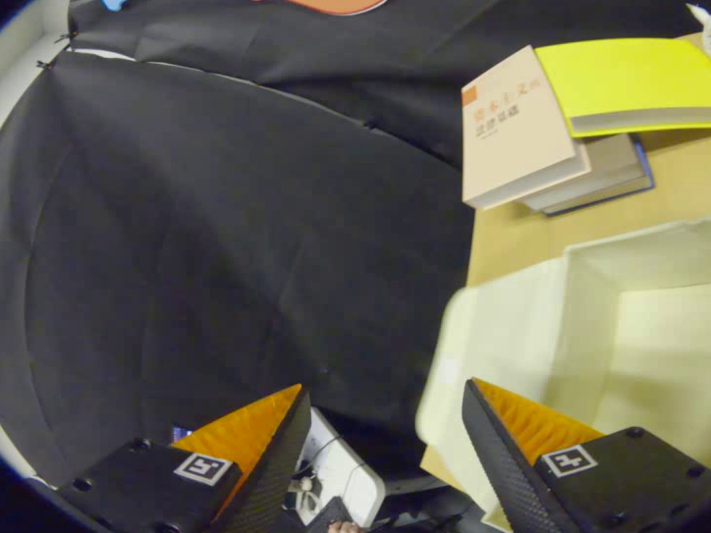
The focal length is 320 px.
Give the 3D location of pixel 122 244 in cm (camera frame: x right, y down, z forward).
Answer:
(-51.3, -4.8, 54.8)

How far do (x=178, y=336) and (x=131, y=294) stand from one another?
15.0cm

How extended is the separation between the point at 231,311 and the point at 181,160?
399mm

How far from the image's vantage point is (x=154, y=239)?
1.898 ft

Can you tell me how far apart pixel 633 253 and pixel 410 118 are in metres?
0.642

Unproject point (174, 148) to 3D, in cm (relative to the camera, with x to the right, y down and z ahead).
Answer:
(-41.4, -29.4, 57.5)

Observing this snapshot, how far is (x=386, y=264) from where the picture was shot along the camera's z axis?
758 millimetres

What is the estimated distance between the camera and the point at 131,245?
0.558 meters

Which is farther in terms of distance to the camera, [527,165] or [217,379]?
[217,379]

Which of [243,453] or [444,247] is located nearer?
[243,453]

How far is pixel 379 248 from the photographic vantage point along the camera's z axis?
0.749 metres

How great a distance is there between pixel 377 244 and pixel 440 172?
291 mm

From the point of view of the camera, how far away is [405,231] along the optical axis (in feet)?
2.517

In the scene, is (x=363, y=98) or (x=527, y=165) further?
(x=363, y=98)

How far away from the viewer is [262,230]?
65.9cm

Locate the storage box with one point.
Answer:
[690, 328]

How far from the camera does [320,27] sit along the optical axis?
0.445m

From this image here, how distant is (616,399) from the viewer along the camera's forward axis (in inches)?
7.86
